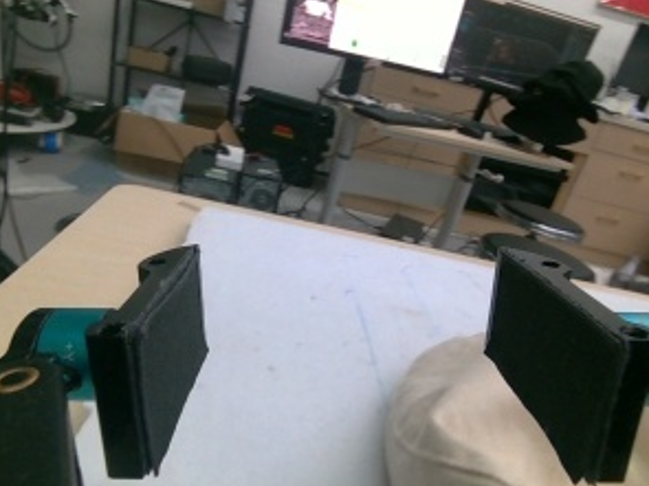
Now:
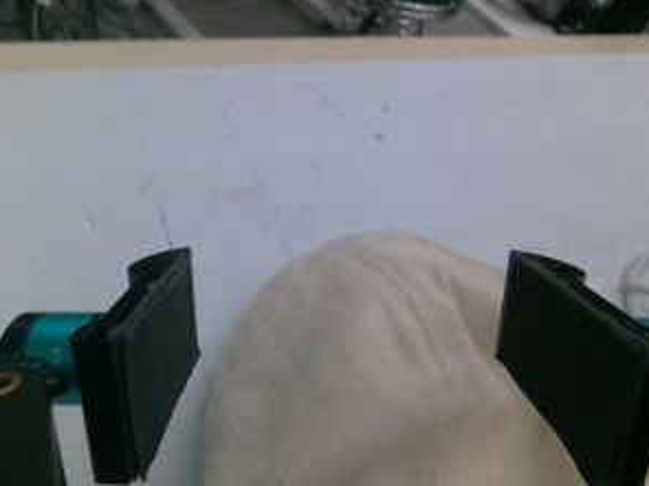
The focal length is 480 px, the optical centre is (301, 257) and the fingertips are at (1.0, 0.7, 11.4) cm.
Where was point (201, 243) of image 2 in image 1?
[382, 328]
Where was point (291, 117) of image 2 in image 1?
[450, 285]
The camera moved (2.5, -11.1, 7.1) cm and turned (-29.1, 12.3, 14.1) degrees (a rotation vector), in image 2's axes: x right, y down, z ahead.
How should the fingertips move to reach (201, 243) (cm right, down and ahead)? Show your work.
Match in image 1: (382, 328)
Lens distortion: small
Corrected for the turn = (382, 328) rotated by (29.1, -12.3, -14.1) degrees = (263, 68)
Disparity in y = 68 − 243 = -175 px
Pixels from centre = 68 − 257 = -189 px
Depth = (focal length × move down − pixels from centre × move ahead) / disparity = (480 × (-11.1) − (-189) × 7.1) / (-175) = (-5328 − (-1341.9)) / (-175) = -3986.1 / (-175) = 22.8 cm
Right of the camera = (x − centre x) × depth / focal length = (201 − 301) × 22.8 / 480 = -4.8 cm
Down from the camera = (y − centre y) × depth / focal length = (243 − 257) × 22.8 / 480 = -0.7 cm
From the fingertips = (right, down, depth) − fingertips = (-4.8, -0.7, 22.8) − (1.0, 0.7, 11.4) = (-5.8, -1.4, 11.4) cm
Would closing now pinch that exact spot? no
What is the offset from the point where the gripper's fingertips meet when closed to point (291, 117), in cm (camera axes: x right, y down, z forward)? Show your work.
Match in image 1: (450, 285)
Lens distortion: small
Corrected for the turn = (450, 285) rotated by (29.1, -12.3, -14.1) degrees = (323, 2)
Disparity in y = 2 − 117 = -115 px
Pixels from centre = 2 − 257 = -255 px
Depth = (focal length × move down − pixels from centre × move ahead) / disparity = (480 × (-11.1) − (-255) × 7.1) / (-115) = (-5328 − (-1810.5)) / (-115) = -3517.5 / (-115) = 30.6 cm
Right of the camera = (x − centre x) × depth / focal length = (291 − 301) × 30.6 / 480 = -0.6 cm
Down from the camera = (y − centre y) × depth / focal length = (117 − 257) × 30.6 / 480 = -8.9 cm
From the fingertips = (right, down, depth) − fingertips = (-0.6, -8.9, 30.6) − (1.0, 0.7, 11.4) = (-1.6, -9.6, 19.2) cm
Would closing now pinch that exact spot? no
